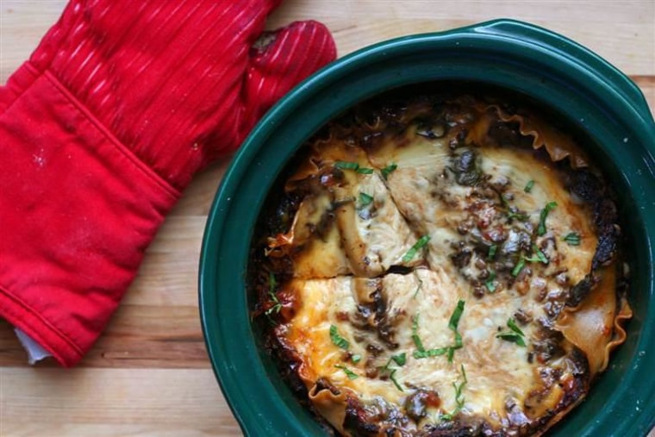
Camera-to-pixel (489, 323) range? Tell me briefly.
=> Maybe 75.4 cm.
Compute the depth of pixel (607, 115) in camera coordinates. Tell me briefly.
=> I'd estimate 70.4 cm.
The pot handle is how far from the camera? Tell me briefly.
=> 70.3 cm from the camera.
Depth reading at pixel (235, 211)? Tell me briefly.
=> That's 71.7 cm.
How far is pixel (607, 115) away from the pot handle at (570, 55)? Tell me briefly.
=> roughly 3.8 cm
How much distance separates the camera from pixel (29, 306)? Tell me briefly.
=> I'd estimate 80.6 cm.
